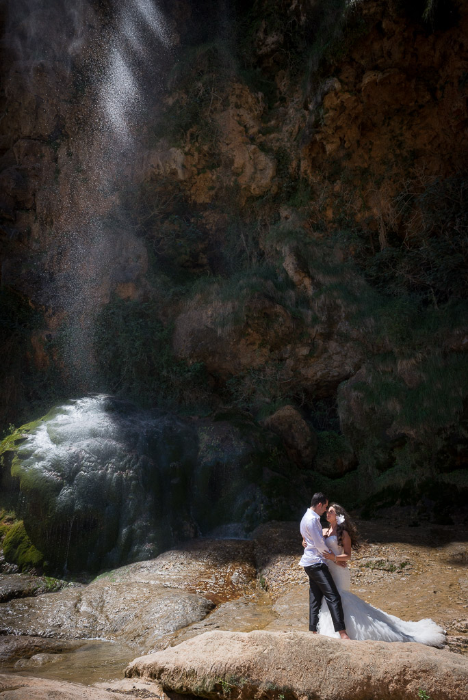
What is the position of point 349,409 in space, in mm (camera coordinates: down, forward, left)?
(1341, 10430, -2582)

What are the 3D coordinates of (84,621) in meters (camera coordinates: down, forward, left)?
(3.30, 5.65, 1.81)

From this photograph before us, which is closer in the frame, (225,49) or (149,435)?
(149,435)

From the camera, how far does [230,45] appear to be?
48.2 ft

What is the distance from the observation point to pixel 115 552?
7789mm

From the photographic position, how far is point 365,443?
10.1m

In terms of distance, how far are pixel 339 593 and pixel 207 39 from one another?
56.4 feet

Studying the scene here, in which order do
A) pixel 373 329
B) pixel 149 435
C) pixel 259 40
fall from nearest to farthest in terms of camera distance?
pixel 149 435
pixel 373 329
pixel 259 40

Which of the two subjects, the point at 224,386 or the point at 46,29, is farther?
the point at 46,29

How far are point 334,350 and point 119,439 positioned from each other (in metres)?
5.67

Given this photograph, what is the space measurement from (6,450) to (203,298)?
6.37 m

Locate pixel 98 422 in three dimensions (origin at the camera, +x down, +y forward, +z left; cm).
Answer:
(145, 934, 272)

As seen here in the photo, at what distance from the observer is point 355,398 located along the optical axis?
10430 millimetres

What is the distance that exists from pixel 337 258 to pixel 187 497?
24.1 ft

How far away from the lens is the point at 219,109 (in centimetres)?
1410

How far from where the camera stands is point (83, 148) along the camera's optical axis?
14.5m

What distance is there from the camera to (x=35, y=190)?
14016mm

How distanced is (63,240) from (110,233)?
138 cm

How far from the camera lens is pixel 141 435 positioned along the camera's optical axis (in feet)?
30.6

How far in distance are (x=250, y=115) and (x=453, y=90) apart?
18.4 ft

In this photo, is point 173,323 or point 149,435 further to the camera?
point 173,323

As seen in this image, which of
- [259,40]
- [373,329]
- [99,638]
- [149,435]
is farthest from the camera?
[259,40]

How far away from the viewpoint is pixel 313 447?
10.6 m
